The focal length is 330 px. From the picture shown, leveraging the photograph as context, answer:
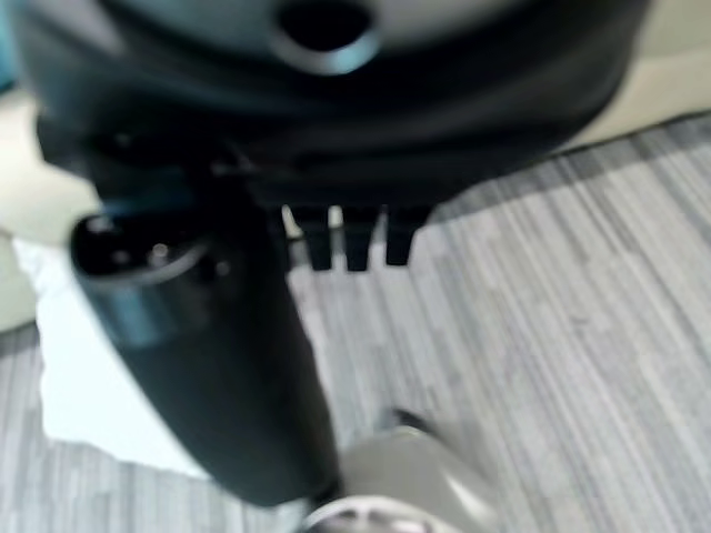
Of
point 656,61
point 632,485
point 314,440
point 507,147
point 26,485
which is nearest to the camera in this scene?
point 507,147

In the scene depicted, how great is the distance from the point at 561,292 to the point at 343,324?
392 mm

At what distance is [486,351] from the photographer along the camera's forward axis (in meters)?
0.575

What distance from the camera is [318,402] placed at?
0.334 ft

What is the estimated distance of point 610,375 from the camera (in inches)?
20.24

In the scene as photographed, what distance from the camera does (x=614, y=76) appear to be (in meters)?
0.053

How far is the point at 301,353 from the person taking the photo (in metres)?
0.091

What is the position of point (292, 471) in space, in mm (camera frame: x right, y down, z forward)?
(-19, 59, 102)

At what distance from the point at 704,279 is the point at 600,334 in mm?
181

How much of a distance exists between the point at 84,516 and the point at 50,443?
197mm

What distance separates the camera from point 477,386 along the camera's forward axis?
561 millimetres

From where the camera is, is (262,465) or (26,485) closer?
(262,465)

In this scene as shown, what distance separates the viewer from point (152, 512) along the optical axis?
63.0 cm

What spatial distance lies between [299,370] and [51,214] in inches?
23.96

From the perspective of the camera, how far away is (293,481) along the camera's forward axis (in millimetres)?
104

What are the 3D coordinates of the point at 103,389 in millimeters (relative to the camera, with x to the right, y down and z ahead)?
(-424, 188, 568)

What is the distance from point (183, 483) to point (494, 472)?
0.557 meters

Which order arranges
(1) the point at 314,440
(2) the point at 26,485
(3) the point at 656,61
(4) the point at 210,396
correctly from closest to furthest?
(4) the point at 210,396 < (1) the point at 314,440 < (3) the point at 656,61 < (2) the point at 26,485

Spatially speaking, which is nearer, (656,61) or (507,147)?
(507,147)

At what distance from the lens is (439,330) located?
0.609 meters

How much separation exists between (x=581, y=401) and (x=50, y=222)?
2.803 feet

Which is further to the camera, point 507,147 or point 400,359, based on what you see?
point 400,359

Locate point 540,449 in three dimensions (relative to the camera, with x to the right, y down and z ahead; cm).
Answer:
(28.2, 26.0, 51.0)
